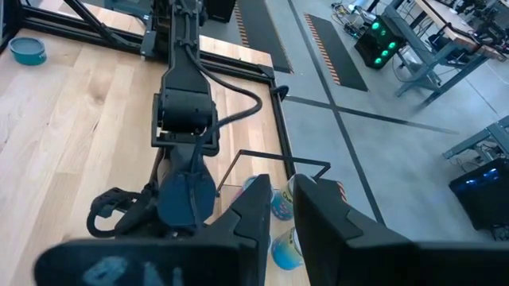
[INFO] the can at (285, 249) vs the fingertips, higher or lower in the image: lower
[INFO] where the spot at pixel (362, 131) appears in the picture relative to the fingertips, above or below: above
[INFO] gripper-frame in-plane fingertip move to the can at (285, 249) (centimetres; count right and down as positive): +5, +30
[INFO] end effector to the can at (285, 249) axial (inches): 11
